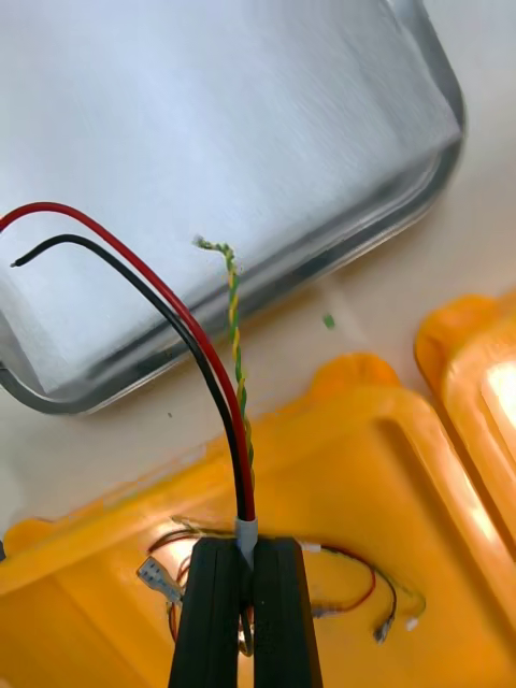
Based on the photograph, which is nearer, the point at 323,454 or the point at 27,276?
the point at 27,276

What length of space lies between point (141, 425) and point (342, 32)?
0.232 m

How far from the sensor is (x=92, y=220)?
8.70 inches

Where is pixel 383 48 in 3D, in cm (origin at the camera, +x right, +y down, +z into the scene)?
(6.0, -13.3, 18.8)

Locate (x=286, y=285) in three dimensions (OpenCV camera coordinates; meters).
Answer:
(0.017, -0.027, 0.195)

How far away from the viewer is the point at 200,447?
26.4 cm

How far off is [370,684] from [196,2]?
437 millimetres

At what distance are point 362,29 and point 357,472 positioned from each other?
0.230 meters

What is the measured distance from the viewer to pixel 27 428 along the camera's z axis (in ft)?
0.888

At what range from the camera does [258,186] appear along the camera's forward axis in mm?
209

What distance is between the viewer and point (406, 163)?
20.3 centimetres

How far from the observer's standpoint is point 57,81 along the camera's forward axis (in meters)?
0.203

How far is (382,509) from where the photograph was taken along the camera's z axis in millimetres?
263

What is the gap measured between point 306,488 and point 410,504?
64 mm

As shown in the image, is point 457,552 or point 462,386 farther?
point 457,552

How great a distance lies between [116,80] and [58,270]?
0.100 metres

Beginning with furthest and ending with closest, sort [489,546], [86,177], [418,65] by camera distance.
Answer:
[86,177] > [489,546] > [418,65]

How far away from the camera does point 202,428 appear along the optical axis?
10.25 inches

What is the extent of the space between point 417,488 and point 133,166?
243mm

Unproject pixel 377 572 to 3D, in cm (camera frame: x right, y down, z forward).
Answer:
(8.5, 15.1, 27.7)

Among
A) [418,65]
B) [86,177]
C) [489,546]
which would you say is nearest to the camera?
[418,65]

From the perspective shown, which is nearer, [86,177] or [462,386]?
[462,386]

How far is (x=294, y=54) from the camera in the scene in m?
0.192
